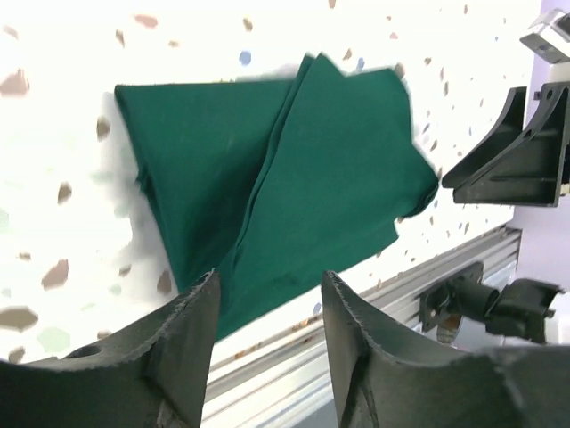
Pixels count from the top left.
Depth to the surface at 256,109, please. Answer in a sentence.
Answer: It's about 10.7 inches away.
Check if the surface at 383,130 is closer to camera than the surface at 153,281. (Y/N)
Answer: N.
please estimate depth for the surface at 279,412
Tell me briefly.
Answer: 15.1 inches.
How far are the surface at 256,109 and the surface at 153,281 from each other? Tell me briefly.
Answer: Around 6.1 inches, point to point.
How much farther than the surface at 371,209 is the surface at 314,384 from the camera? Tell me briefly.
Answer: Around 2.7 inches deeper.
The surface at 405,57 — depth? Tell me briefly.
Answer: 16.4 inches.
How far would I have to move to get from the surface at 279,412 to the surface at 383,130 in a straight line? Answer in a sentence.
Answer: They're about 12.7 inches apart.
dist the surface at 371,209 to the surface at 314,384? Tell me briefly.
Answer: Roughly 8.9 inches.
